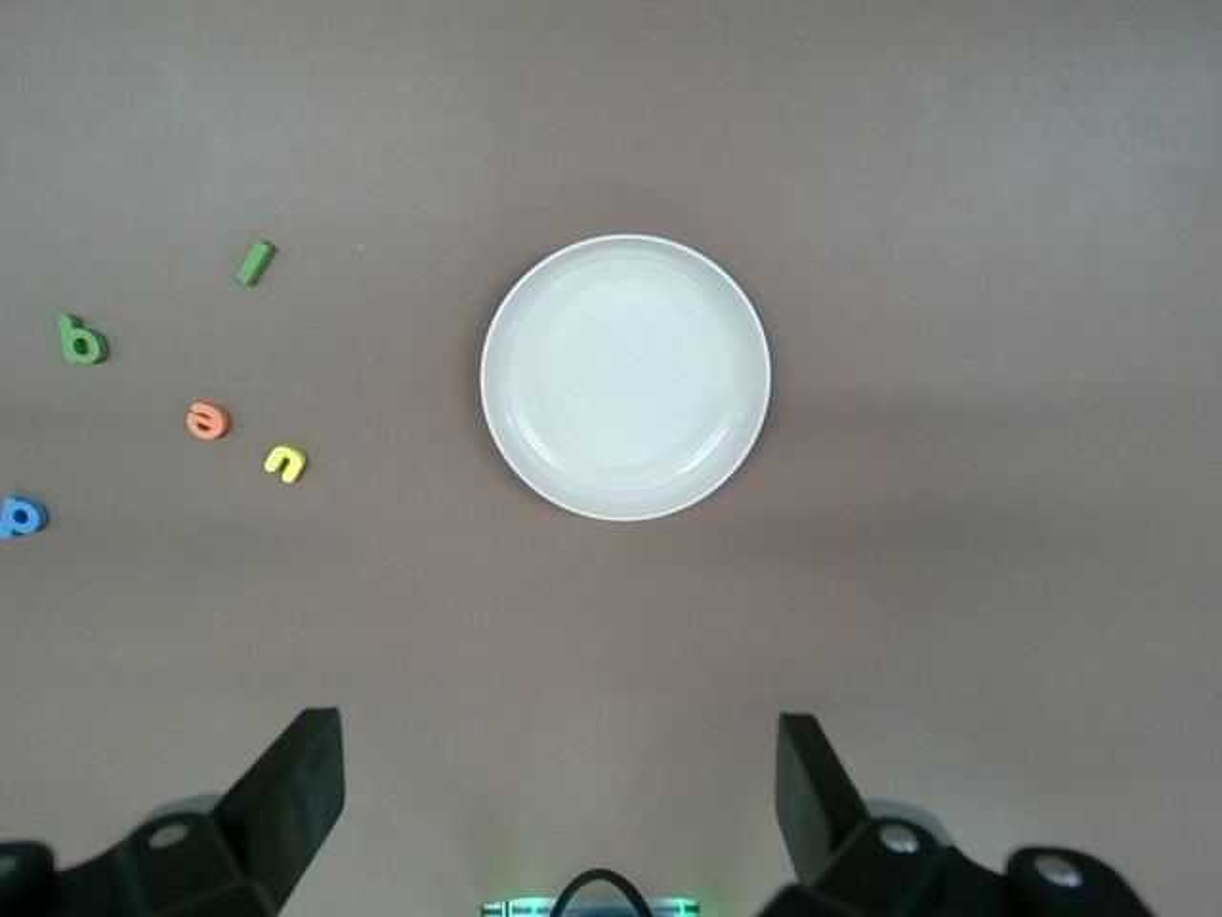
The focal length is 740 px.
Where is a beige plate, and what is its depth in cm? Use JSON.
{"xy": [625, 375], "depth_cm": 52.2}
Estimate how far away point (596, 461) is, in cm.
53.8
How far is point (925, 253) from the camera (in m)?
0.508
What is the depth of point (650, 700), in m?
0.602
